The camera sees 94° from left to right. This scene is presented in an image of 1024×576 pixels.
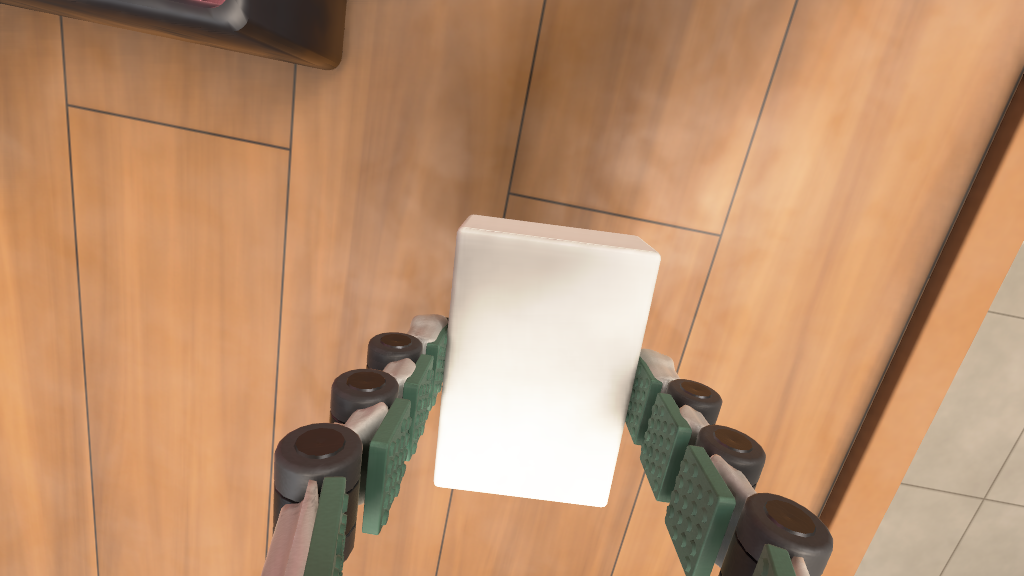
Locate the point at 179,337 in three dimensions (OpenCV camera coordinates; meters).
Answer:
(-0.203, 0.030, 0.291)

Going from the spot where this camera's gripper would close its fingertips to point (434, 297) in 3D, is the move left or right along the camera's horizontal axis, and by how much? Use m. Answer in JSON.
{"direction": "left", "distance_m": 0.053}

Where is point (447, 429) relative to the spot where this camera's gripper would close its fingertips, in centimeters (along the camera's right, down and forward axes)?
(-2.9, 1.6, 0.9)

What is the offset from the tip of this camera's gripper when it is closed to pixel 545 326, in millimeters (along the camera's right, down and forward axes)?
(2, -19, -2)

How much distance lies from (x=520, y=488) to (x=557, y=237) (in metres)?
0.086

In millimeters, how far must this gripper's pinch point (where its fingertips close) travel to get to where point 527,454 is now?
27

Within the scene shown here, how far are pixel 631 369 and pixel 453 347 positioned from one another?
5.5 cm

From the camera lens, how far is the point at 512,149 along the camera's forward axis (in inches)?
10.05

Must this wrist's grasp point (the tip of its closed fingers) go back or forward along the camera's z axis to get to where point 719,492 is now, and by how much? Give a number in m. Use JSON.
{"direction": "back", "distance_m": 0.053}

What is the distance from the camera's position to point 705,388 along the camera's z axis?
135 millimetres

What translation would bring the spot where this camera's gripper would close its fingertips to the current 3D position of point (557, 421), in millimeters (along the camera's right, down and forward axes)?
(7, 12, 7)

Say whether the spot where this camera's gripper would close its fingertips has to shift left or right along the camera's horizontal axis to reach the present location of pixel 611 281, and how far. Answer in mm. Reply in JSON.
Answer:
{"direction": "right", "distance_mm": 21}

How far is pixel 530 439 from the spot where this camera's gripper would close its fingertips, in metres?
0.021

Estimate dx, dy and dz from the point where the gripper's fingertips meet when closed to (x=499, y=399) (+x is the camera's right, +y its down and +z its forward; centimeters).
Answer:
(-1.2, 0.5, 0.6)

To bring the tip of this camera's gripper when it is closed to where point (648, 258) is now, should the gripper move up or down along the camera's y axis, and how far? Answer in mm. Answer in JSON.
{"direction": "up", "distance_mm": 39}

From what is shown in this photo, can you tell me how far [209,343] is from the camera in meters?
0.292

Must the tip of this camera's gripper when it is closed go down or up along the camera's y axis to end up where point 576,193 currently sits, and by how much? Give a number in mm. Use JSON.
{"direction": "up", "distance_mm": 82}

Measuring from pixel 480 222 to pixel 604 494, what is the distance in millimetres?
99

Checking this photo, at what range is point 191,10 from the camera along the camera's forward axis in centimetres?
15.9

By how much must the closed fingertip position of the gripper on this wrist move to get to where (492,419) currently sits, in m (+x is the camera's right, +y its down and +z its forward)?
(-0.014, 0.012, 0.008)
